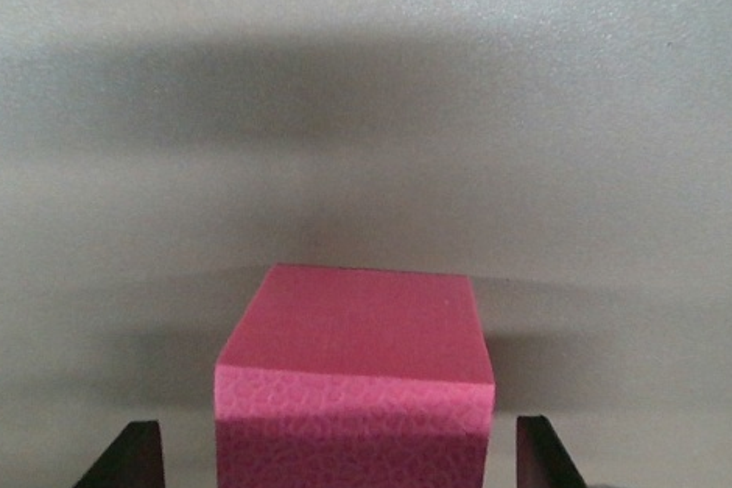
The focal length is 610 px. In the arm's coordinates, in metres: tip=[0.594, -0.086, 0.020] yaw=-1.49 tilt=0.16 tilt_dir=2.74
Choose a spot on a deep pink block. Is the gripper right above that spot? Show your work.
Deep pink block: pixel (354, 381)
Spot straight below the gripper: (341, 427)
Gap right in the image ≈ 0.008 m
Gap up in the image ≈ 0.032 m
Image right, in the arm's axes = (cos(yaw), sin(yaw)) = (cos(-1.49), sin(-1.49)) = (0.081, -0.997)
Image up, in the arm's axes = (-sin(yaw), cos(yaw)) = (0.997, 0.081)
Move = gap right · image right + gap up · image up = 0.008 · (0.081, -0.997) + 0.032 · (0.997, 0.081) = (0.033, -0.005) m
Target = tip + move = (0.594, -0.086) + (0.033, -0.005) = (0.627, -0.091) m
Length of the move = √(0.033² + (-0.005)²) = 0.033 m
Lined up (within 0.02 m)? 0.033 ≥ 0.02, so no
